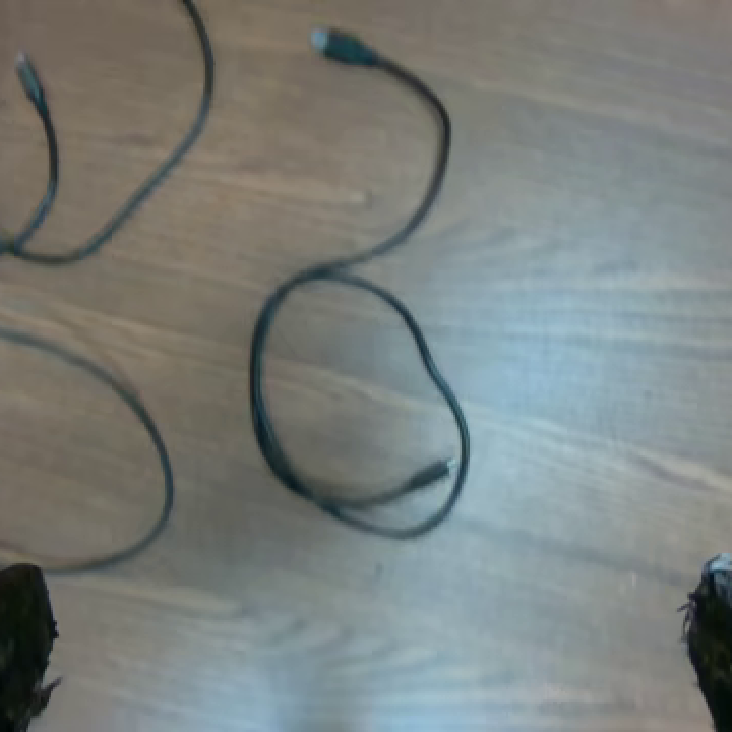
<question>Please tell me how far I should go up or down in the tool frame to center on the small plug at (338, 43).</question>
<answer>up by 72 millimeters</answer>
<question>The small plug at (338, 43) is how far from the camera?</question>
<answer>443 millimeters</answer>
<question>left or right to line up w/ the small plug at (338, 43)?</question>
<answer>left</answer>
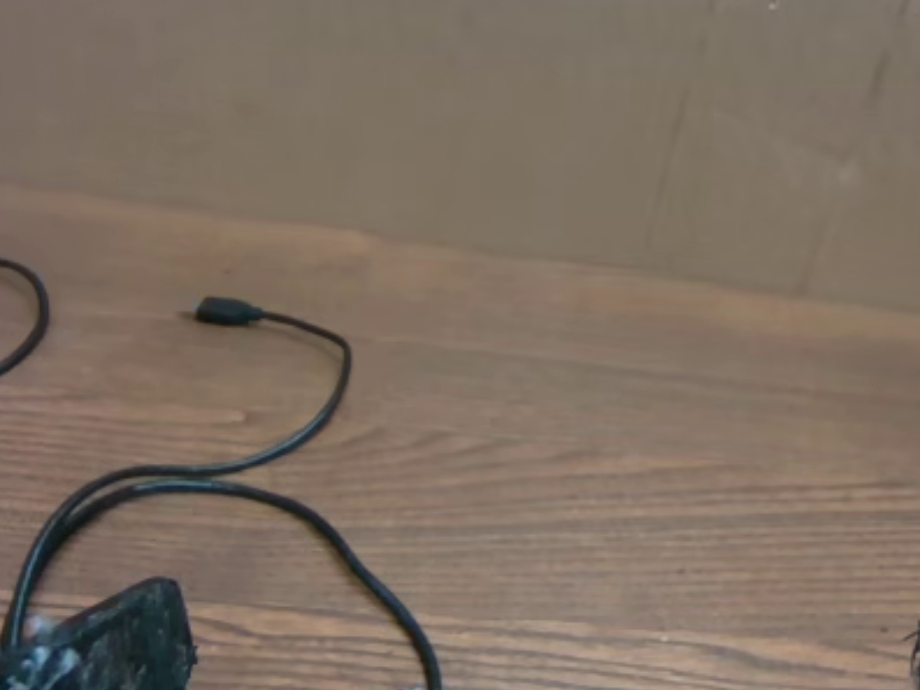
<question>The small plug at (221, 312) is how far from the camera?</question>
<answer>448 millimeters</answer>
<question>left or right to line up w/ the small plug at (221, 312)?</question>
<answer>left</answer>
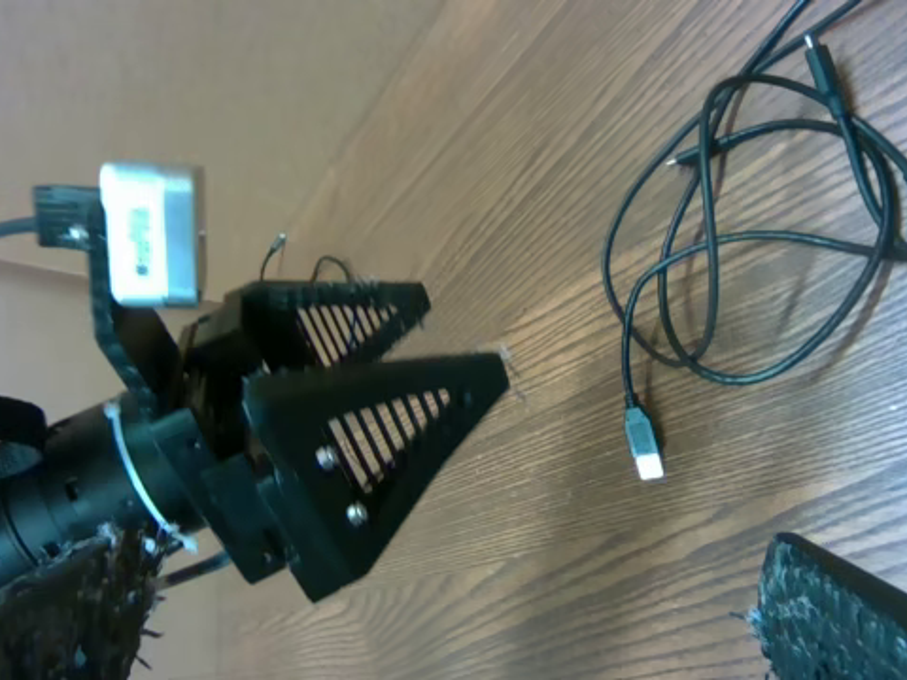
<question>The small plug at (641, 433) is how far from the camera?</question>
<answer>341 millimeters</answer>
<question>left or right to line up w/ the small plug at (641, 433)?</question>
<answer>right</answer>
